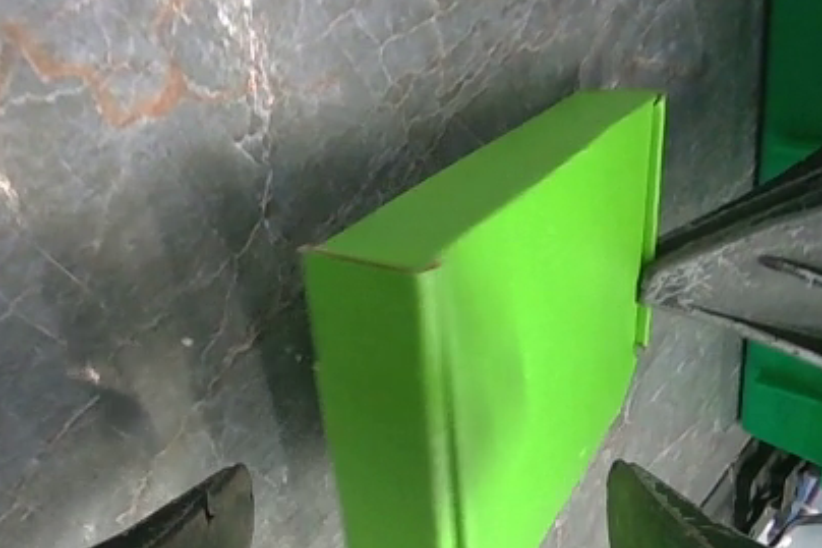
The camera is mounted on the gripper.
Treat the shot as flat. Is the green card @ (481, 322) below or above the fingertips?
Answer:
Above
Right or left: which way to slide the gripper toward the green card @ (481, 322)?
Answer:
Right
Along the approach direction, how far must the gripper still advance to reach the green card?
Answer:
1.9cm
